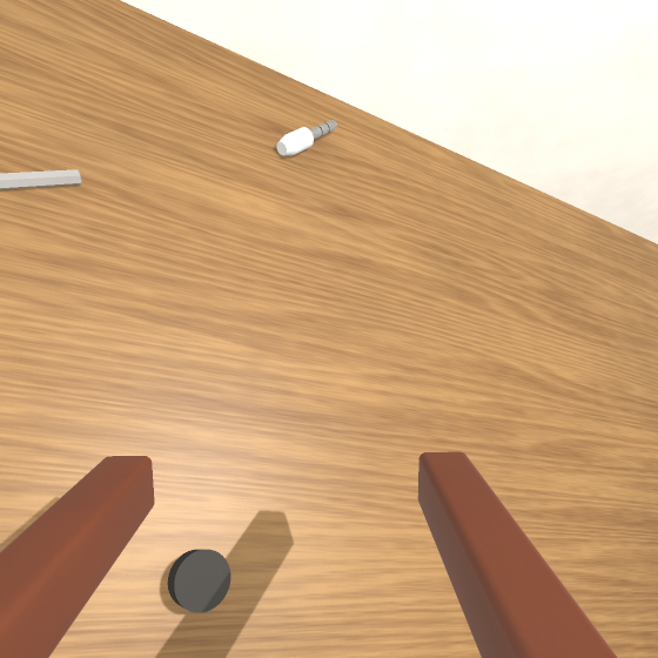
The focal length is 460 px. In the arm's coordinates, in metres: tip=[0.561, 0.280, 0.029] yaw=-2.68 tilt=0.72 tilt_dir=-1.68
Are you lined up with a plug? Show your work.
Plug: pixel (303, 138)
Going straight down, the gripper lands at: (217, 501)
Gap right in the picture ~ 0.031 m
Gap up in the picture ~ 0.208 m
Picture right, in the arm's axes = (cos(yaw), sin(yaw)) = (cos(-2.68), sin(-2.68)) = (-0.895, -0.445)
Picture up, in the arm's axes = (-sin(yaw), cos(yaw)) = (0.445, -0.895)
Move = gap right * picture right + gap up * picture up = 0.031 * (-0.895, -0.445) + 0.208 * (0.445, -0.895) = (0.065, -0.200) m
Target = tip + move = (0.561, 0.280) + (0.065, -0.200) = (0.626, 0.080) m
Length of the move = sqrt(0.065**2 + (-0.200)**2) = 0.210 m
Lined up (within 0.02 m)? 0.210 >= 0.02, so no
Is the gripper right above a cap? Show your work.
Cap: pixel (199, 579)
Going straight down, the gripper lands at: (217, 501)
Gap right in the picture ~ -0.008 m
Gap up in the picture ~ -0.027 m
Picture right, in the arm's axes = (cos(yaw), sin(yaw)) = (cos(-2.68), sin(-2.68)) = (-0.895, -0.445)
Picture up, in the arm's axes = (-sin(yaw), cos(yaw)) = (0.445, -0.895)
Move = gap right * picture right + gap up * picture up = -0.008 * (-0.895, -0.445) + (-0.027) * (0.445, -0.895) = (-0.005, 0.028) m
Target = tip + move = (0.561, 0.280) + (-0.005, 0.028) = (0.556, 0.308) m
Length of the move = sqrt((-0.005)**2 + 0.028**2) = 0.028 m
Lined up (within 0.02 m)? 0.028 >= 0.02, so no
